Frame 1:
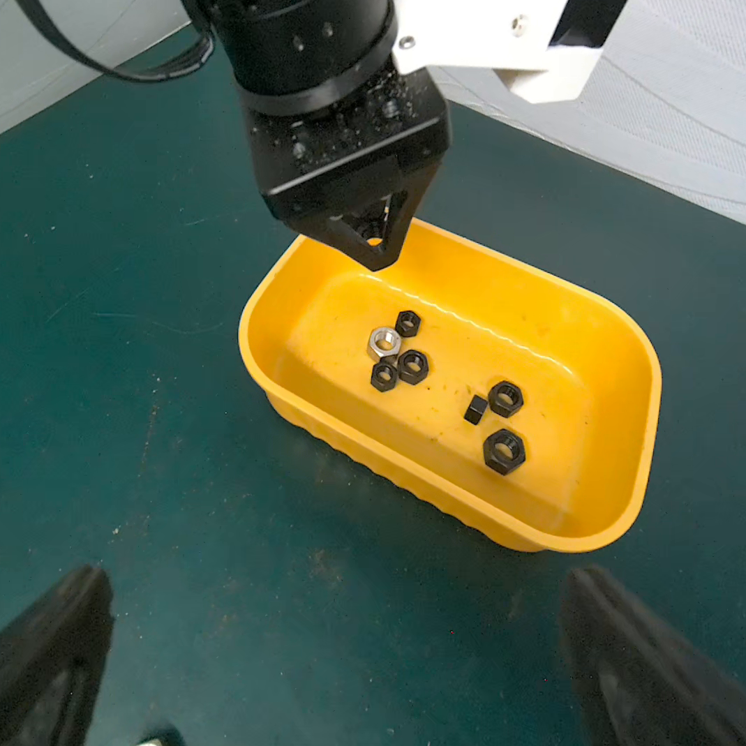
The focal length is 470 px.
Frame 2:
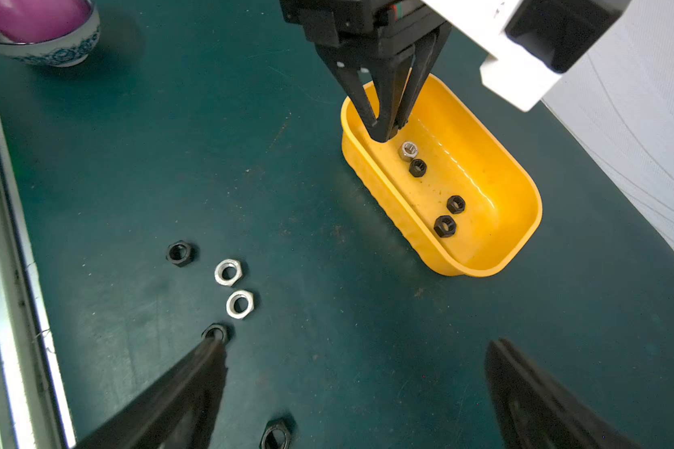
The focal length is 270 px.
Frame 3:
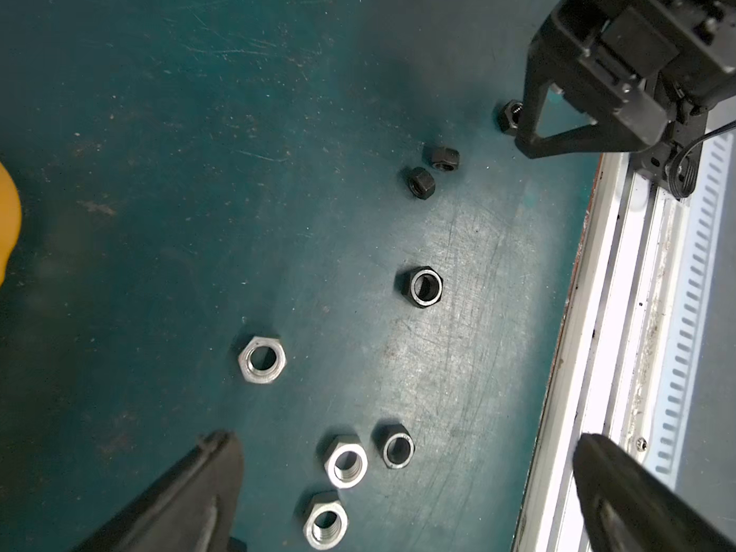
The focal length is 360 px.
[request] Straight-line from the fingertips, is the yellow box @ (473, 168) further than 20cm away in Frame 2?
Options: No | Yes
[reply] Yes
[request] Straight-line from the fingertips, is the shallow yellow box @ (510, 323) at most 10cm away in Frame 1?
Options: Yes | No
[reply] No
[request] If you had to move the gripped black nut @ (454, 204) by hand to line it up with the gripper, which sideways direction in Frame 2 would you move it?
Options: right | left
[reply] left
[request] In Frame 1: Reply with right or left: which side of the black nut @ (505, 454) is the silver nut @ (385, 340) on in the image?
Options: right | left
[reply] left
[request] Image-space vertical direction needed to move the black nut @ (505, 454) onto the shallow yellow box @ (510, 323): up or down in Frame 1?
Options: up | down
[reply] up
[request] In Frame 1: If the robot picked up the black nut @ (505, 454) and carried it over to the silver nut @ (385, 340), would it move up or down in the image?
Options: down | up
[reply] up
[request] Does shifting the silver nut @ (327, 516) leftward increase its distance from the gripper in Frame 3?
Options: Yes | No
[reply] Yes
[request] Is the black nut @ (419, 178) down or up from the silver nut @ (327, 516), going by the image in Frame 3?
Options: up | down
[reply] up
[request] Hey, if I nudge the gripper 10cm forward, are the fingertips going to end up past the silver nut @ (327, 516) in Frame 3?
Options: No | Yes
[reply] Yes
